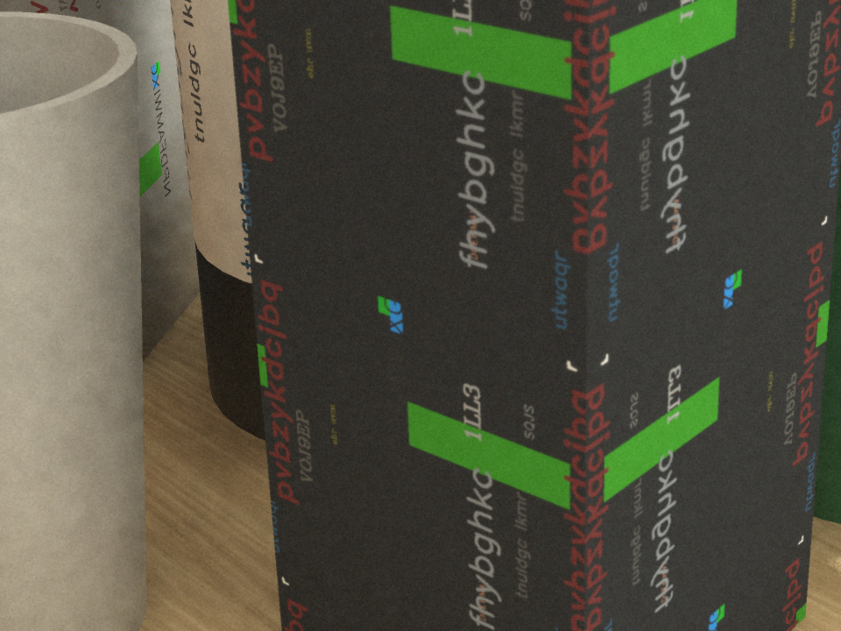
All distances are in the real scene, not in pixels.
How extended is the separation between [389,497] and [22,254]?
0.071m

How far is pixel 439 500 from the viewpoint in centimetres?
27.1

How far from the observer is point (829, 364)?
1.118ft

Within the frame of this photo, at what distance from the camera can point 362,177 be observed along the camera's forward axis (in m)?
0.256

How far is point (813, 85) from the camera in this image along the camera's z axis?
0.270 metres

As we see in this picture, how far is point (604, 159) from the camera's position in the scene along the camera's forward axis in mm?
229

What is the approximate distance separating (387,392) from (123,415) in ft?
0.192

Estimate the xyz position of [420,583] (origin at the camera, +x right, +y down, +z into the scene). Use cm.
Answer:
(0.0, 4.4, 28.2)

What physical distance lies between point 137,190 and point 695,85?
10.3 centimetres

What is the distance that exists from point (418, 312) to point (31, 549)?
0.291 feet

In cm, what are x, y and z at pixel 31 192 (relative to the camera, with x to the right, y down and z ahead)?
(-6.1, -1.9, 26.8)

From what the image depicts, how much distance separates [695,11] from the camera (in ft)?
0.777

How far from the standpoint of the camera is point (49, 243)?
0.274 metres

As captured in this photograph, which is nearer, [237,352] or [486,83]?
[486,83]

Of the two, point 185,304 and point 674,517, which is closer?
point 674,517

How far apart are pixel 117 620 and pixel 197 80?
11.8 centimetres

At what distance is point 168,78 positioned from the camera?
17.10 inches

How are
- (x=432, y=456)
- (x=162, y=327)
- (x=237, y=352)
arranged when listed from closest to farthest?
(x=432, y=456), (x=237, y=352), (x=162, y=327)

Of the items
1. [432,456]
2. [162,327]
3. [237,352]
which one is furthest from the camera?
[162,327]

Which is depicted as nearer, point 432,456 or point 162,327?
point 432,456

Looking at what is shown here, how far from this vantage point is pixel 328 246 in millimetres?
267

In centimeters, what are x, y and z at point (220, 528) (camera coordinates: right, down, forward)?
(-4.2, 4.5, 36.1)

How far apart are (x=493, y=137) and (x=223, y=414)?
7.30 inches
